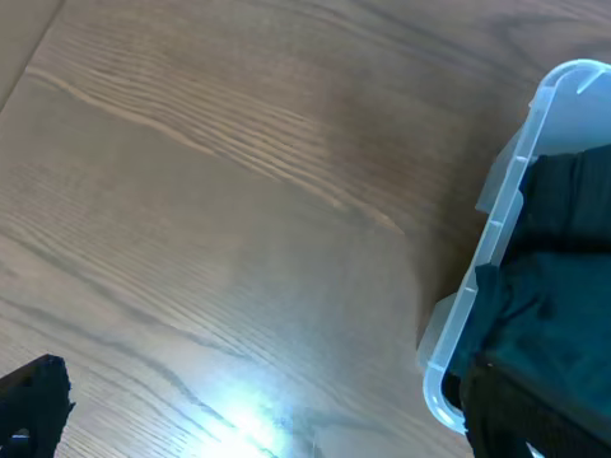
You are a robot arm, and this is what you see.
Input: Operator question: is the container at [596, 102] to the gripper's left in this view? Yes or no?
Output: No.
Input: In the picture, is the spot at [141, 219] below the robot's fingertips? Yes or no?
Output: No.
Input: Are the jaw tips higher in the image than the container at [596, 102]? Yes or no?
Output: No.
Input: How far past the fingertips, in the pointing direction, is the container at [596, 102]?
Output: 10.4 inches.
